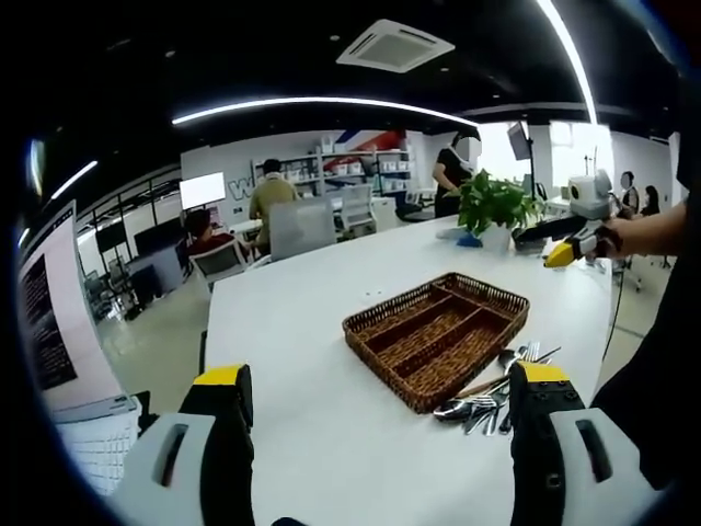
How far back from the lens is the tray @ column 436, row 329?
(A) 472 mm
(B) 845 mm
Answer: (A) 472 mm
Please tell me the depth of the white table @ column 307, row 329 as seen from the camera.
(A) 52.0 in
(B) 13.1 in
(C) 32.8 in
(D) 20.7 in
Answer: (D) 20.7 in
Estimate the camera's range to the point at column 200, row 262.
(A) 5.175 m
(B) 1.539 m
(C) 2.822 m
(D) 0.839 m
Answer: (B) 1.539 m
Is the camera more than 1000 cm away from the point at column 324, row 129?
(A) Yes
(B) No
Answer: (B) No
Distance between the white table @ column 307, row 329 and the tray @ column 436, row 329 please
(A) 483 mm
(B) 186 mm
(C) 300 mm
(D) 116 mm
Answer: (C) 300 mm
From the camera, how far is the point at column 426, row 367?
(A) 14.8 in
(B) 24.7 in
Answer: (A) 14.8 in
